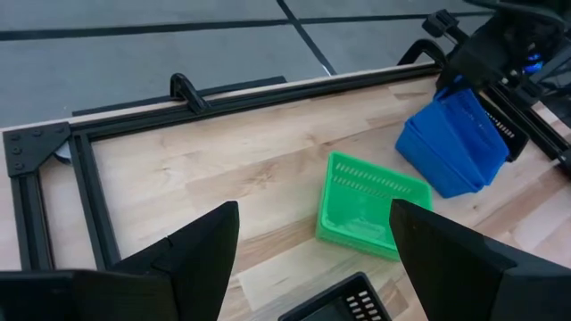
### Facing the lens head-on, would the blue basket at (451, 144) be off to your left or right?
Left

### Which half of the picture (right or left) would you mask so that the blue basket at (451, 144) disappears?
Right

